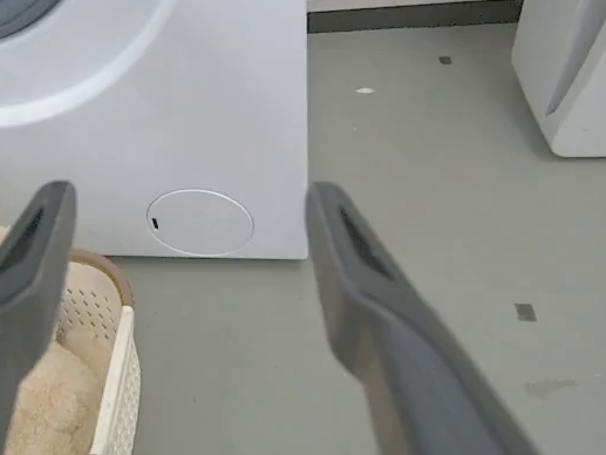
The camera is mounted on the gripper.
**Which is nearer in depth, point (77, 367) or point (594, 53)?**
point (77, 367)

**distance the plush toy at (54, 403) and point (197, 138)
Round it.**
10 inches

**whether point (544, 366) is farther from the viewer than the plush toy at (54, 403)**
yes

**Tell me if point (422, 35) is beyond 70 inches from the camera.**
no

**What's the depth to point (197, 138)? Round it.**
20 inches

